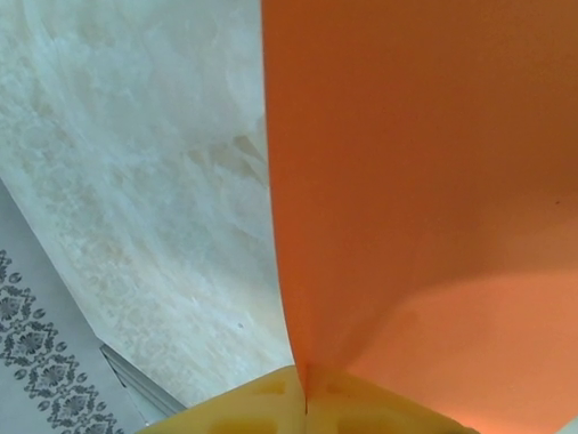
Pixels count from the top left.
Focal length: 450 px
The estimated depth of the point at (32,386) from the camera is 0.611 m.
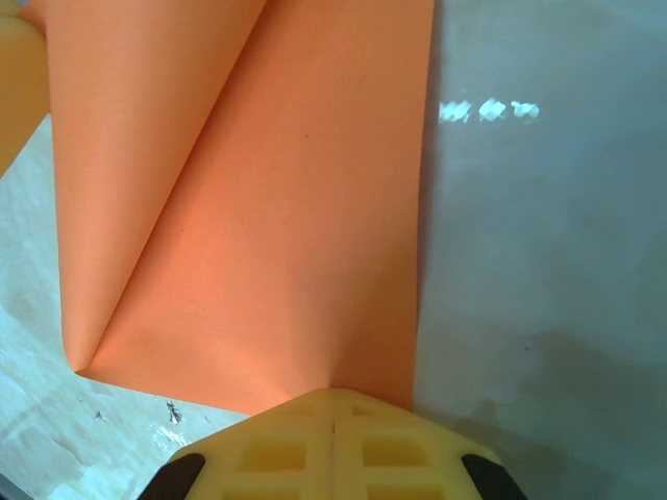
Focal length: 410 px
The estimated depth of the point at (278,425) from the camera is 0.073 m.
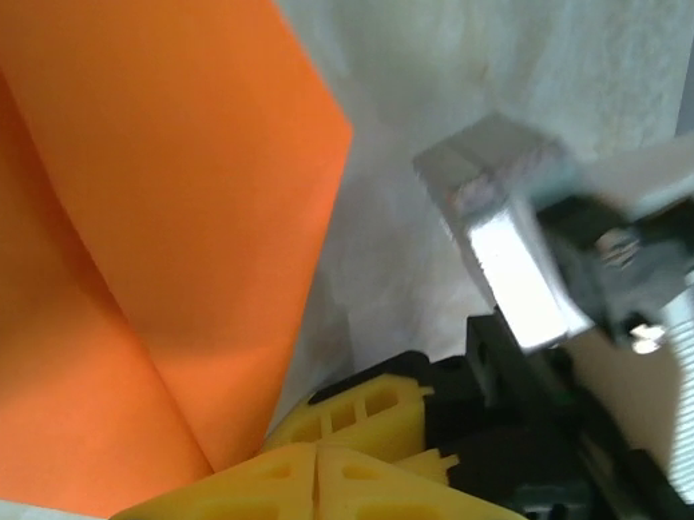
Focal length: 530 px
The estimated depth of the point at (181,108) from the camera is 0.108 m.
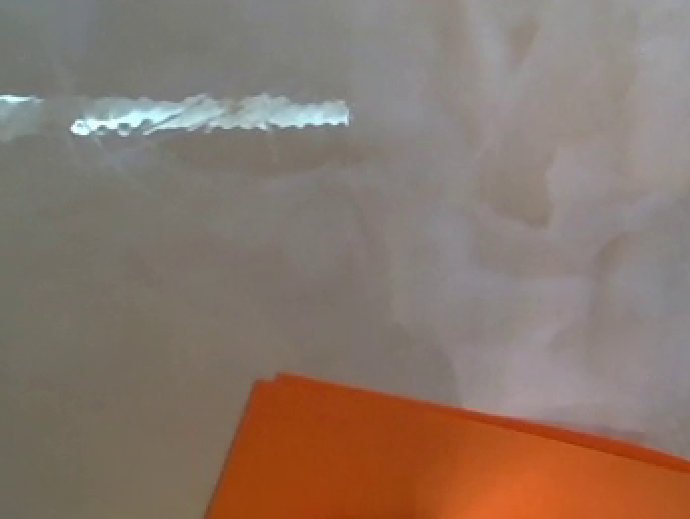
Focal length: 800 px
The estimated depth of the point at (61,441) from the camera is 0.069 m.
